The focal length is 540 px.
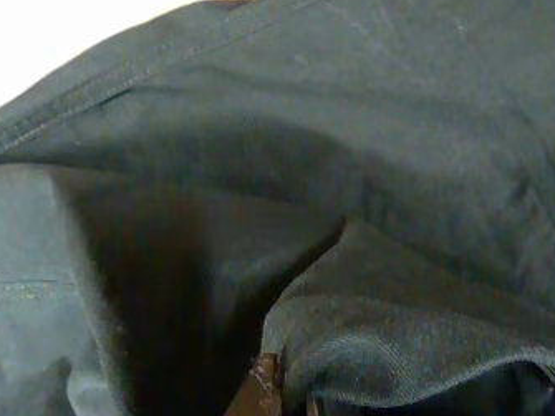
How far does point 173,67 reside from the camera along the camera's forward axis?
8.84 inches

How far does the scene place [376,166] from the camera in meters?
0.21

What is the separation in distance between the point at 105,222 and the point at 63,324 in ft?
0.19

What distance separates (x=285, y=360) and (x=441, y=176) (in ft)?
0.43

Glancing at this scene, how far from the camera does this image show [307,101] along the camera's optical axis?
8.38 inches

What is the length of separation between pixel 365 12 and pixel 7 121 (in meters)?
0.17

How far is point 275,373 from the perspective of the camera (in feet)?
0.28

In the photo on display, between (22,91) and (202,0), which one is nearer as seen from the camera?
(202,0)

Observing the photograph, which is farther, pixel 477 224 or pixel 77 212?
pixel 77 212

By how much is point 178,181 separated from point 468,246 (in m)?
0.12

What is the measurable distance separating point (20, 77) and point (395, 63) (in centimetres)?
17.0

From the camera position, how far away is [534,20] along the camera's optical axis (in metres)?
0.19

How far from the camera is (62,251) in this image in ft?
0.77

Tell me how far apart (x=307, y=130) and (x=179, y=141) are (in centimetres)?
5.4

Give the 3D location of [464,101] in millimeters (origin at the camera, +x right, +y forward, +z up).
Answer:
(70, 197, 40)

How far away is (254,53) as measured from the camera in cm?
21.7

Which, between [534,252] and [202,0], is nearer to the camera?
[534,252]

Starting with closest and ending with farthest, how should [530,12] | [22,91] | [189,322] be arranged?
1. [530,12]
2. [189,322]
3. [22,91]

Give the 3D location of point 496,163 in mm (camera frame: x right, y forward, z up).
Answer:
(81, 194, 17)

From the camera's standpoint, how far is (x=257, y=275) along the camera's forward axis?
213 mm

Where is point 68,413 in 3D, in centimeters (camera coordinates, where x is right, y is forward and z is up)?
(-9.2, 24.7, -9.1)

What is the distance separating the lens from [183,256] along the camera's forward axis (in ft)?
0.72

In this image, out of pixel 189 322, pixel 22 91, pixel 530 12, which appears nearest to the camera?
pixel 530 12
